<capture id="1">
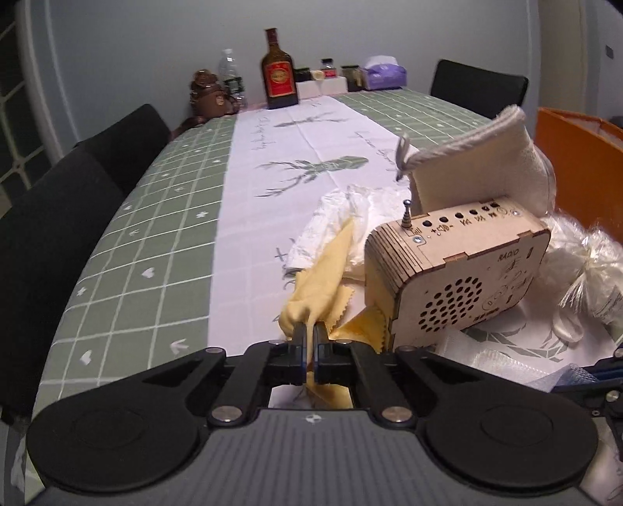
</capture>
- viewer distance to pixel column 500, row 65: 89.4 cm.
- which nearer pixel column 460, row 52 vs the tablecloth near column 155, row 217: The tablecloth near column 155, row 217.
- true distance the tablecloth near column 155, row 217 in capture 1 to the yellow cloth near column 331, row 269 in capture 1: 28.5 cm.
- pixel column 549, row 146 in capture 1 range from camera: 20.6 cm.
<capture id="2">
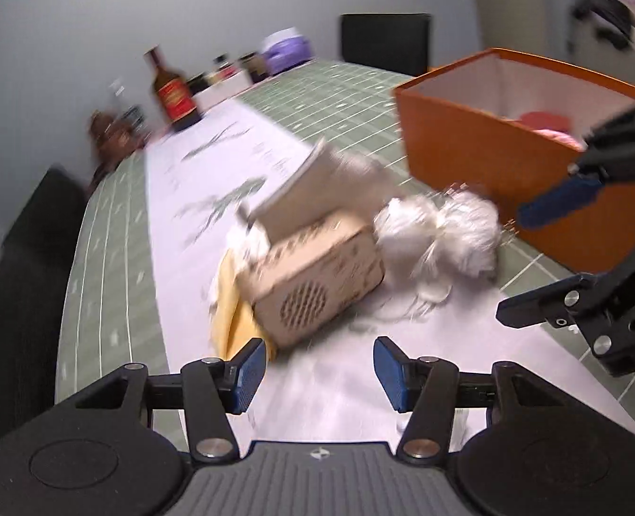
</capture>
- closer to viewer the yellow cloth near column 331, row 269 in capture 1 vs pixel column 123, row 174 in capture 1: The yellow cloth near column 331, row 269 in capture 1.
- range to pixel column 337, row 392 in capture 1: 13.4 cm.
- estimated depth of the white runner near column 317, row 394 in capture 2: 25.4 cm.
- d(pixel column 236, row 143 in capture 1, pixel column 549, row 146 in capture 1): 53.1 cm.
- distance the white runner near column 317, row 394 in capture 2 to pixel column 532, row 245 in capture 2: 22.9 cm.
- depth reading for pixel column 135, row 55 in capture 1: 66.0 cm.
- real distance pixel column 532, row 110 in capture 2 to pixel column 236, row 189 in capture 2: 45.4 cm.
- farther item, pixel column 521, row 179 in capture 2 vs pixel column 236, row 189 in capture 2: Pixel column 236, row 189 in capture 2.
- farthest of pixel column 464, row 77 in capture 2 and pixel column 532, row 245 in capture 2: Pixel column 464, row 77 in capture 2.
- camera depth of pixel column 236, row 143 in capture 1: 53.7 cm.
